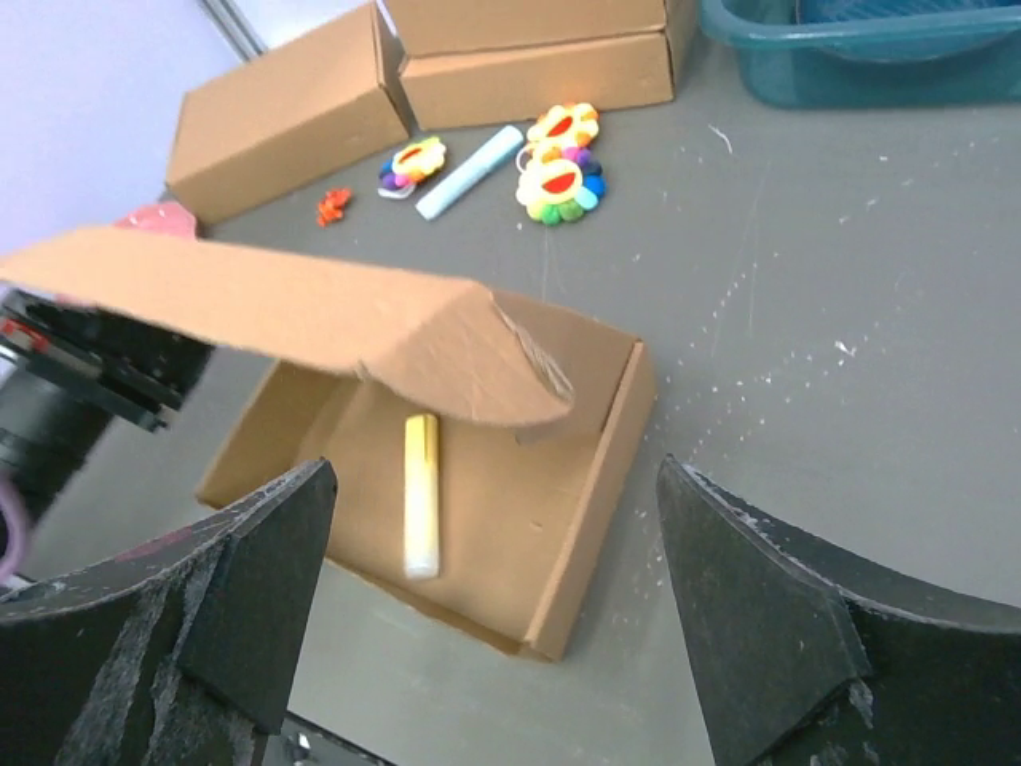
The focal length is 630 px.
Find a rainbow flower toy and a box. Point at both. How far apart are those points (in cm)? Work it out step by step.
Rainbow flower toy: pixel (420, 160), depth ≈ 59.6 cm
Box: pixel (316, 104), depth ≈ 63.0 cm
Gap across the image ≈ 13.1 cm
Depth gap = 63.0 - 59.6 = 3.4 cm
Straight-line distance = √(gap across the image² + depth gap²) = √(13.1² + 3.4²) = 13.5 cm
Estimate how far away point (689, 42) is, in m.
0.558
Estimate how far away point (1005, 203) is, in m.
0.398
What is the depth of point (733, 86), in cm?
53.3
